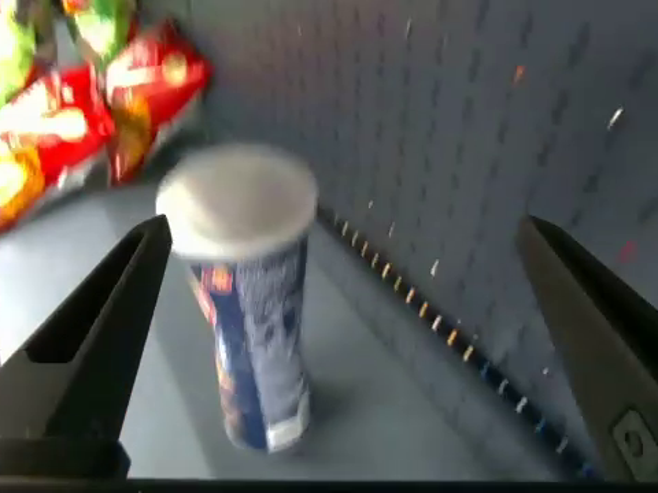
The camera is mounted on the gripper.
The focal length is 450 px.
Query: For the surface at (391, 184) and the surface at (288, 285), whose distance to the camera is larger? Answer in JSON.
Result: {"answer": "surface at (391, 184)"}
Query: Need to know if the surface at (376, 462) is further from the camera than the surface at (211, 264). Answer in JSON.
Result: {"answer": true}
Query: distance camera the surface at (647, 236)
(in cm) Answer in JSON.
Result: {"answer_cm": 22.1}
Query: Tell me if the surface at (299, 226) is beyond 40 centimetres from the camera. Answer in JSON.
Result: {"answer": false}
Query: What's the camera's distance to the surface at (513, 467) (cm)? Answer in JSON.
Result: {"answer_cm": 31.4}
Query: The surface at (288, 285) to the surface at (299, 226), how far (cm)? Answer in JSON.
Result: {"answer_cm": 3.1}
